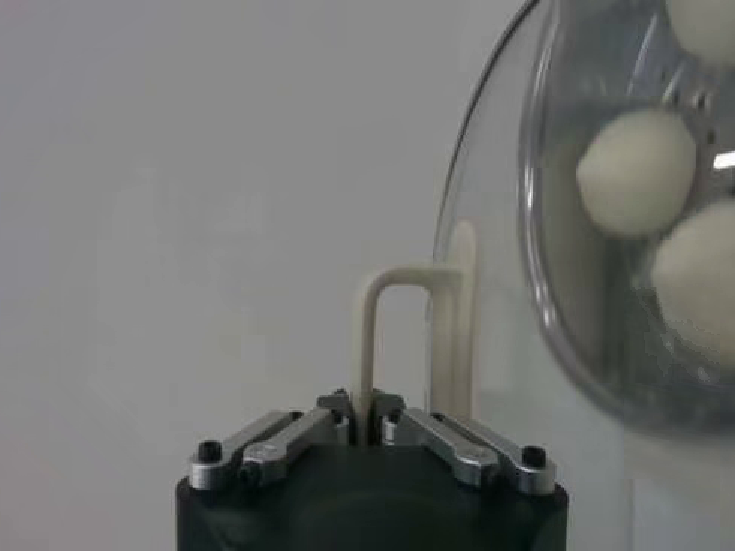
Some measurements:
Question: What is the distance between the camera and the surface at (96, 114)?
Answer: 53.7 cm

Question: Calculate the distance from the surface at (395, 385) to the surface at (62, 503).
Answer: 41.1 cm

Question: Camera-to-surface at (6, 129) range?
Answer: 53.2 cm

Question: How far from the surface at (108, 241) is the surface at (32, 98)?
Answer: 18.2 cm

